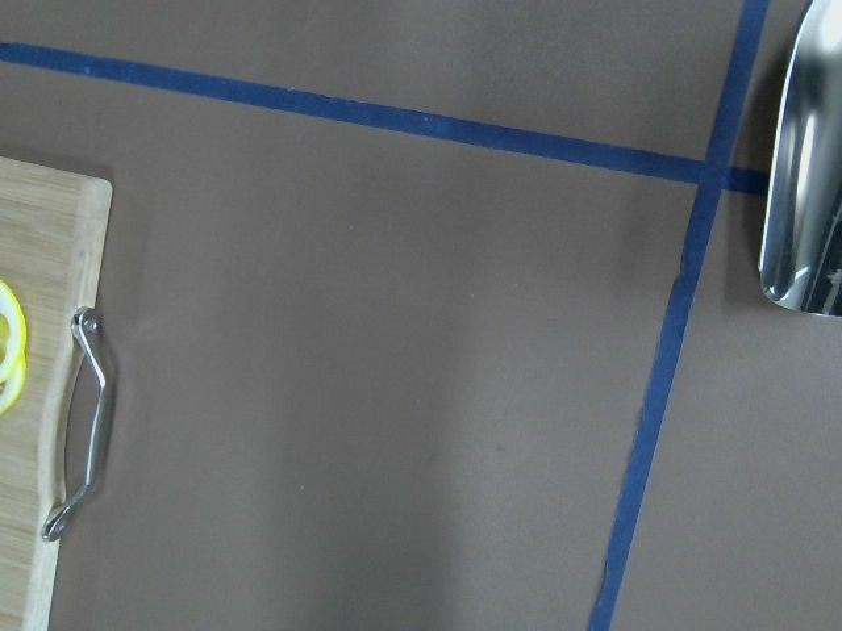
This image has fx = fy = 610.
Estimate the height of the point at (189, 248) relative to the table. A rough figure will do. Its height is 0 centimetres.
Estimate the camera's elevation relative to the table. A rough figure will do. It's 28 centimetres up.
